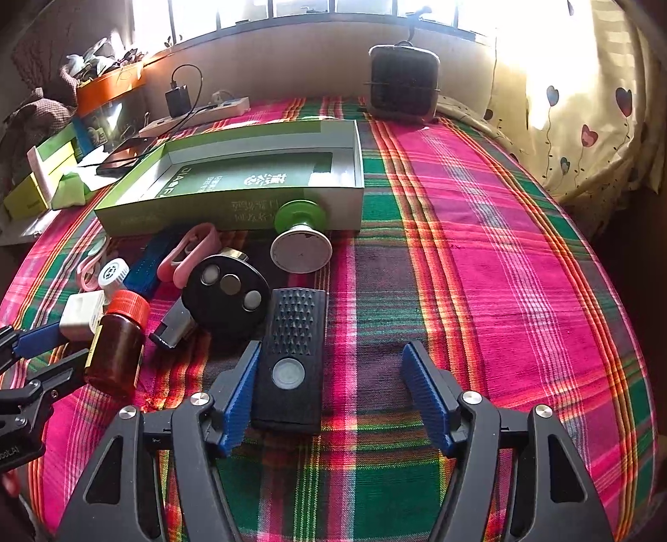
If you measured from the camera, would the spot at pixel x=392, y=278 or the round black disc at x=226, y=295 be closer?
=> the round black disc at x=226, y=295
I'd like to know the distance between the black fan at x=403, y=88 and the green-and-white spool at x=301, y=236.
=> 14 inches
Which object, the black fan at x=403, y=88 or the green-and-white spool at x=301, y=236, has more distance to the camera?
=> the black fan
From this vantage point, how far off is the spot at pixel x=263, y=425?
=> 3 inches
